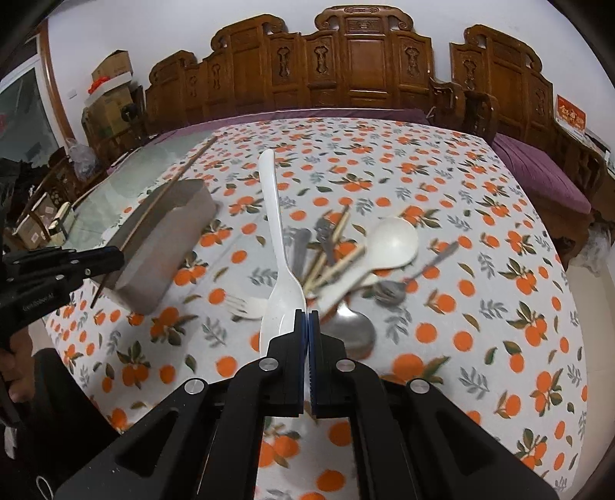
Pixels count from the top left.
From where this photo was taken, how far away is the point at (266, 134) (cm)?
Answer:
Roughly 55.7 cm
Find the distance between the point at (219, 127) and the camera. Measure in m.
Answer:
Roughly 1.115 m
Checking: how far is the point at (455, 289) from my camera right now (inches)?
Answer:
Roughly 8.2 in
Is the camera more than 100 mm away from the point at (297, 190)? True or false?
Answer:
True
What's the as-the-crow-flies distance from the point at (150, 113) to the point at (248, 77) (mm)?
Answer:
Roughly 1013 mm
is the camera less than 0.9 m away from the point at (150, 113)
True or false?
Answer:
False
